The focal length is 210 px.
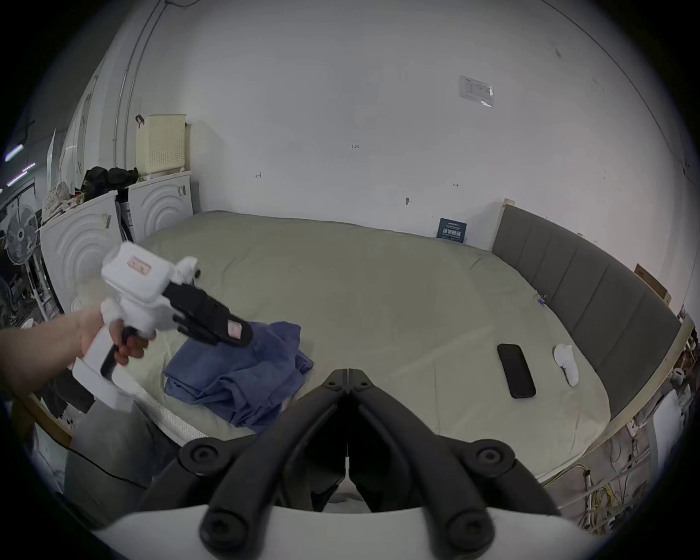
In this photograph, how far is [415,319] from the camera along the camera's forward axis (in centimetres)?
48.3

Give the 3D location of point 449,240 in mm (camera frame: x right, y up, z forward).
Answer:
(602, 244, 1149)

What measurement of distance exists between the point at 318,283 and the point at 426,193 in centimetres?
90.3

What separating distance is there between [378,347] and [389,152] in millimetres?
1071

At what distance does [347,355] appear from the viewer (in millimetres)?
379

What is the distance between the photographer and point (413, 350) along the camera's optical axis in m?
0.400

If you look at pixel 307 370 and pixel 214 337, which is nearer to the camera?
pixel 214 337

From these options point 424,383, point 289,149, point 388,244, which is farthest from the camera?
point 289,149

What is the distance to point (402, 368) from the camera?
0.361m

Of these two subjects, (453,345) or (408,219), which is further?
(408,219)

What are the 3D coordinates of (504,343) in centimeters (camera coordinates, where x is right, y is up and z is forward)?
(38.9, -15.9, 41.6)

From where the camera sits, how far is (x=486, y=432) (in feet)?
0.777

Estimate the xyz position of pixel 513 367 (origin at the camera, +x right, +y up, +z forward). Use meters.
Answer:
(0.373, -0.199, 0.351)

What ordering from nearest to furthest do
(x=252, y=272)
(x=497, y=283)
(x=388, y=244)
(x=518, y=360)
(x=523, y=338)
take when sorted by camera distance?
(x=518, y=360) → (x=523, y=338) → (x=252, y=272) → (x=497, y=283) → (x=388, y=244)

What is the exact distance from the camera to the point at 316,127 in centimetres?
100.3

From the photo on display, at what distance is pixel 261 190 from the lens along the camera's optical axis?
4.079 feet

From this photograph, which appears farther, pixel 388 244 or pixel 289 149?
pixel 289 149

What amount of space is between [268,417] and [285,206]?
1.281m

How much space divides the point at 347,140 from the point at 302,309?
1.032 m

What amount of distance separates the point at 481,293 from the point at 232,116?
69.90 inches

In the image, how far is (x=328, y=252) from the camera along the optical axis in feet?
2.537

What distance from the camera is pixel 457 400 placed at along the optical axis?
0.300 metres

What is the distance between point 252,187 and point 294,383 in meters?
1.377
